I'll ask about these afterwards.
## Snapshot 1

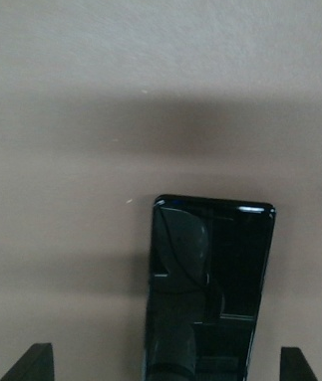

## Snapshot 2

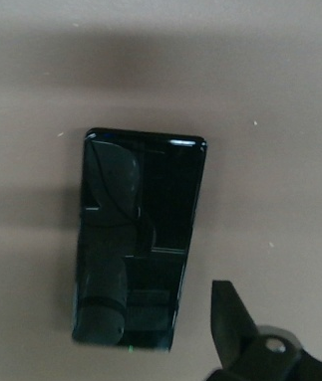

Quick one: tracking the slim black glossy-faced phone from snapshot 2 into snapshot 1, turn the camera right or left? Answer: right
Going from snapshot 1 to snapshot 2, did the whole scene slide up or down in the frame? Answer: up
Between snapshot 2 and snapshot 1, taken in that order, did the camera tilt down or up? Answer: up
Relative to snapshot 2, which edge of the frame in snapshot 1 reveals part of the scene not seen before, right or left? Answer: left
